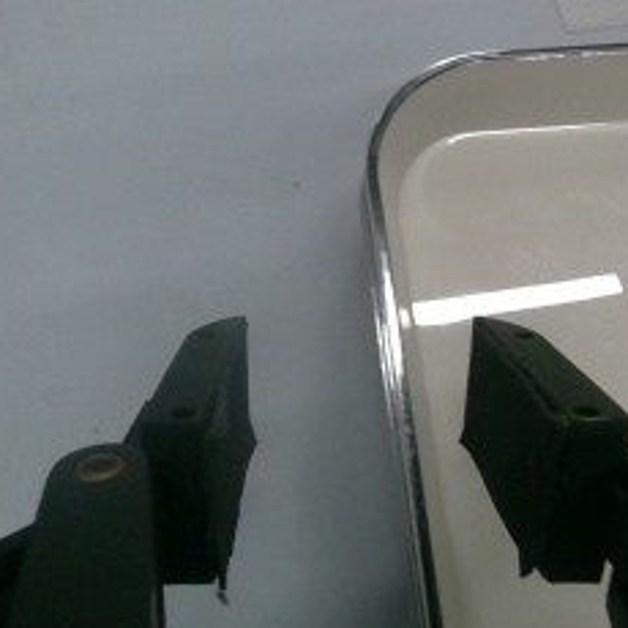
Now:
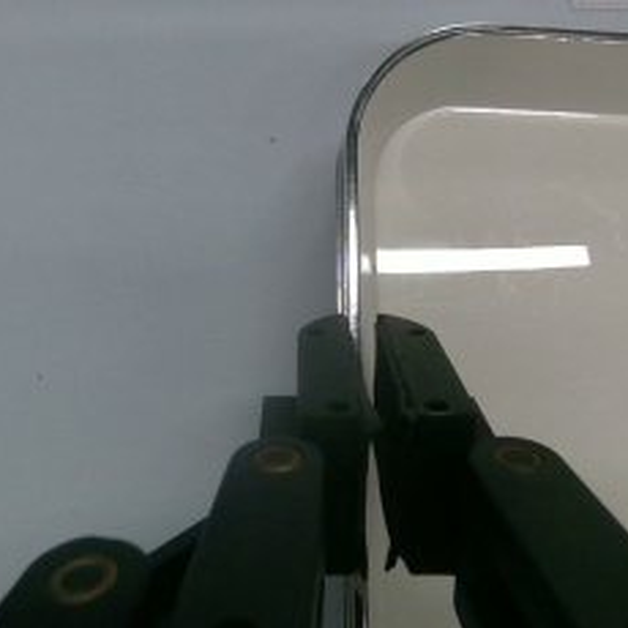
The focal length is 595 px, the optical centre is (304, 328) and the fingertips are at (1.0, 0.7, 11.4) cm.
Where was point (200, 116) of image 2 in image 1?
[227, 171]
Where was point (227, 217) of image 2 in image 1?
[261, 261]
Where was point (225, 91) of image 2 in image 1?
[247, 146]
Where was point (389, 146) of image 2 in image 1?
[407, 177]
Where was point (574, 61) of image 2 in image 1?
[577, 76]
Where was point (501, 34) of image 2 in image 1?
[502, 58]
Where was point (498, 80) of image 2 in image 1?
[504, 102]
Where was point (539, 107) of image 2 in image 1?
[549, 123]
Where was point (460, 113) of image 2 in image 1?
[472, 138]
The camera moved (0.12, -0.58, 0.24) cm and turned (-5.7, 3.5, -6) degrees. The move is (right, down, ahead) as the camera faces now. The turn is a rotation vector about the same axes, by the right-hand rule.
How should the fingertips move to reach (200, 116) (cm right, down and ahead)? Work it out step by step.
Match in image 1: (227, 171)
Lens distortion: small, but the parallax is too slight for a reliable depth
Estimated depth ≈ 14.5 cm
Right of the camera = (x - centre x) * depth / focal length = (200 - 304) * 14.5 / 595 = -2.5 cm
Down from the camera = (y - centre y) * depth / focal length = (116 - 328) * 14.5 / 595 = -5.2 cm
From the fingertips = (right, down, depth) - fingertips = (-2.5, -5.2, 14.5) - (1.0, 0.7, 11.4) = (-3.5, -5.9, 3.1) cm
Between the fingers? no
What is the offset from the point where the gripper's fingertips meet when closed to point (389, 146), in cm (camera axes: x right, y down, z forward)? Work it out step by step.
Match in image 1: (407, 177)
Lens distortion: small
Without the rotation = (407, 177) rotated by (5.7, -3.5, 6) degrees = (391, 124)
Shift in y = 124 - 146 = -22 px
Pixels from centre = 124 - 328 = -204 px
Depth = (focal length * move down - pixels from centre * move ahead) / shift = (595 * (-0.58) - (-204) * 0.24) / (-22) = (-345.1 - (-48.96)) / (-22) = -296.14 / (-22) = 13.5 cm
Right of the camera = (x - centre x) * depth / focal length = (389 - 304) * 13.5 / 595 = 1.9 cm
Down from the camera = (y - centre y) * depth / focal length = (146 - 328) * 13.5 / 595 = -4.1 cm
From the fingertips = (right, down, depth) - fingertips = (1.9, -4.1, 13.5) - (1.0, 0.7, 11.4) = (0.9, -4.8, 2.1) cm
Between the fingers? no
